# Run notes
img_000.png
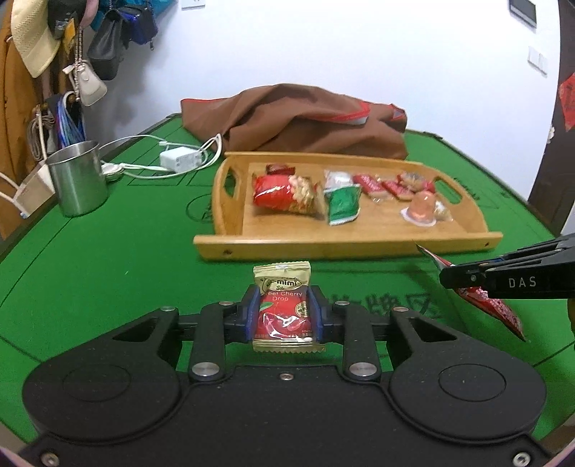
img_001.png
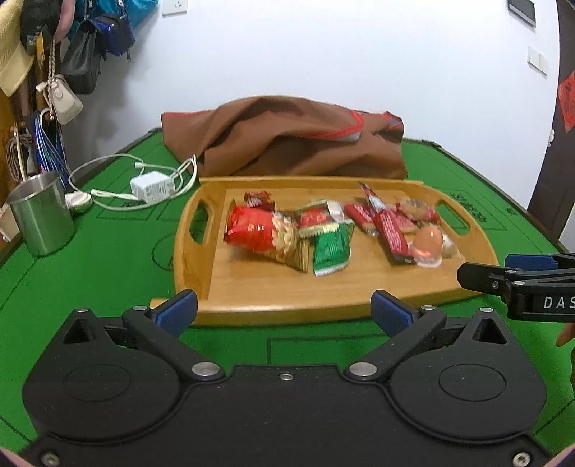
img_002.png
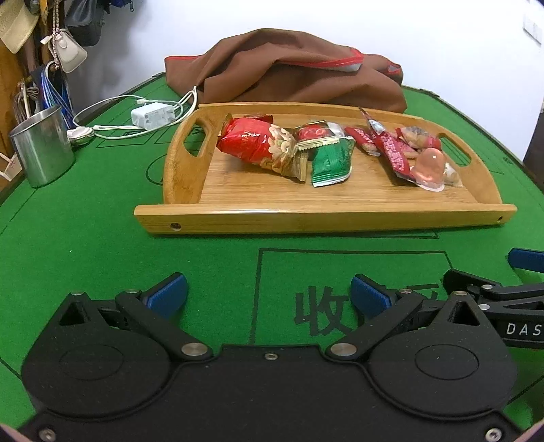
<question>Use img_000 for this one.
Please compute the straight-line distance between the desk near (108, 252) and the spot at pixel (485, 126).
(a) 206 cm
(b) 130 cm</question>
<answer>b</answer>
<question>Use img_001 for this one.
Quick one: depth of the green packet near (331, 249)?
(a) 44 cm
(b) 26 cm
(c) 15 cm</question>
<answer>b</answer>
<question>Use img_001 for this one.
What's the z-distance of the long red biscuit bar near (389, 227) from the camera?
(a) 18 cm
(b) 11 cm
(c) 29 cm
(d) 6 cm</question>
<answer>c</answer>
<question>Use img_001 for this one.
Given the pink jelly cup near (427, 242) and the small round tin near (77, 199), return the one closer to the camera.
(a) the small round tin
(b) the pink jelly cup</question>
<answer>b</answer>
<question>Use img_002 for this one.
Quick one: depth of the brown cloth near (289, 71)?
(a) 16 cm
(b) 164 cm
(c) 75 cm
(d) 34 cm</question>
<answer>d</answer>
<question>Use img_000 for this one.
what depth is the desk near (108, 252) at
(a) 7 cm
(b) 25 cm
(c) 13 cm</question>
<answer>b</answer>
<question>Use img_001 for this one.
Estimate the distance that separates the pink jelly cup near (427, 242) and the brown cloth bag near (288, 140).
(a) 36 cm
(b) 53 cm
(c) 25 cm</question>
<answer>c</answer>
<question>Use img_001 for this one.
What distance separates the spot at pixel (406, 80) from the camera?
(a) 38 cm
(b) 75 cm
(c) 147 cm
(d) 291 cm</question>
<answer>b</answer>
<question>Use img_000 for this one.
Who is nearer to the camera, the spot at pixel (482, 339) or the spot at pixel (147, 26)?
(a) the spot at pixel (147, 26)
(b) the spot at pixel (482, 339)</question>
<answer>b</answer>
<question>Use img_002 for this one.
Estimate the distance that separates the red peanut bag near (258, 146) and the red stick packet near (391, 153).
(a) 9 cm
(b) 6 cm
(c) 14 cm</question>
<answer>c</answer>
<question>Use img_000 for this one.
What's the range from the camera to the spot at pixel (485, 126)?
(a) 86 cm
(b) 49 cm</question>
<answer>a</answer>
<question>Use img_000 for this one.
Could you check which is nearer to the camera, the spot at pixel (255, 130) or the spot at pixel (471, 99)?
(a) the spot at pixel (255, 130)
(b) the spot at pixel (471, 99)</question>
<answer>a</answer>
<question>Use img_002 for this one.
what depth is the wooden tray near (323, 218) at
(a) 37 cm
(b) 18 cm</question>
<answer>b</answer>
